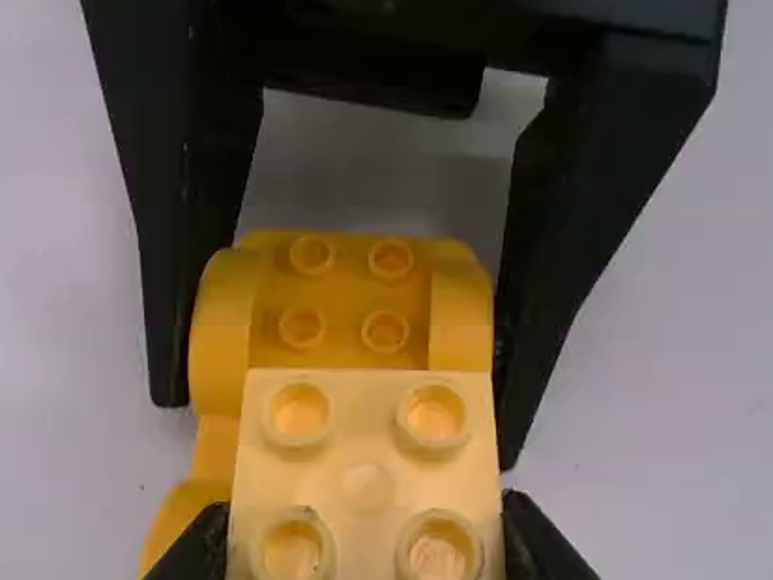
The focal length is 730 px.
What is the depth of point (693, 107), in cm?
11.2
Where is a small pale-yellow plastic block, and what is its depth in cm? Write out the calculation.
Position in the image: (365, 569)
Edge pixels: (231, 541), (500, 541)
Size in pixels = 500 − 231 = 269 px
True size ≈ 3.0 cm
Depth = focal length × true size / size in pixels = 730 × 3.0 / 269 = 8.1 cm
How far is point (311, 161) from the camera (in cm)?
19.0
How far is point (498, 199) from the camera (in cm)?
18.6
